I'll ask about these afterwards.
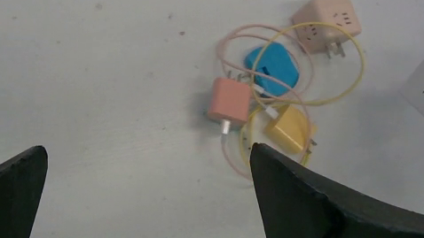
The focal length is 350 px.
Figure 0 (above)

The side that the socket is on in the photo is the right.
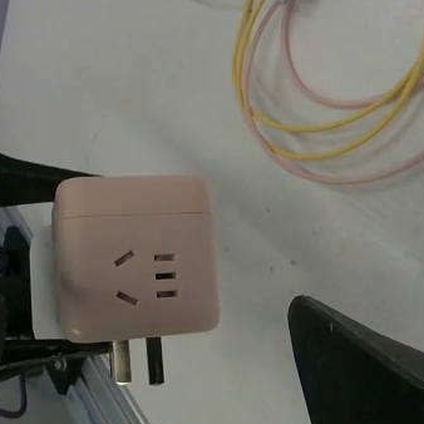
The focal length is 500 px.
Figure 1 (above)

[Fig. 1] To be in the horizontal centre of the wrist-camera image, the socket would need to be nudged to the right.
